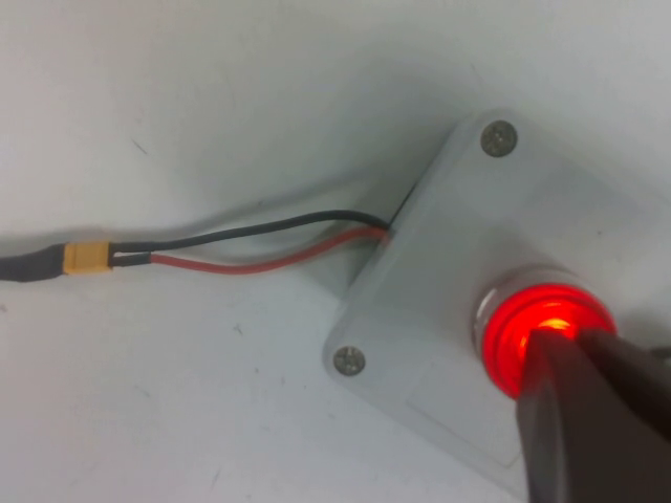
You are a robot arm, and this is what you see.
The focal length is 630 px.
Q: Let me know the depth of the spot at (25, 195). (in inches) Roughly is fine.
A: The spot at (25, 195) is at a depth of 9in.
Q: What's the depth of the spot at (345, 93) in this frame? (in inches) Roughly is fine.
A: The range from the camera to the spot at (345, 93) is 8in.
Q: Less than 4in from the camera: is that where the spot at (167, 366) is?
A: no
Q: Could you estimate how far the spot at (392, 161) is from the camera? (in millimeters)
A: Looking through the camera, the spot at (392, 161) is about 200mm away.
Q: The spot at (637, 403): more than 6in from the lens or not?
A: no
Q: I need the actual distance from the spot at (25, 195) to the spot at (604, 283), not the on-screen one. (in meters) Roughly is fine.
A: The distance from the spot at (25, 195) to the spot at (604, 283) is 0.18m.
